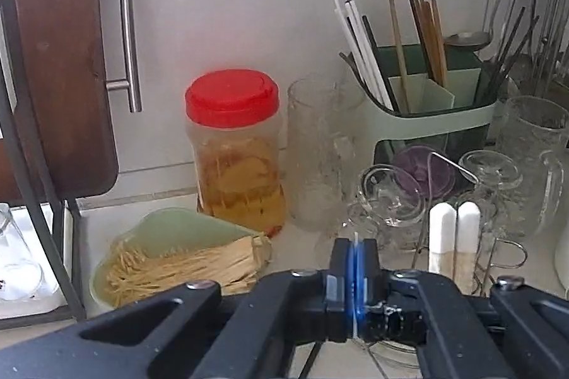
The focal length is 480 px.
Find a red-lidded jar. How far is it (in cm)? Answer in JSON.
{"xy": [231, 106], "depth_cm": 41.4}
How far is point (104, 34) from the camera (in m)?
0.387
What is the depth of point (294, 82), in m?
0.489
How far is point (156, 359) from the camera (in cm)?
6.5
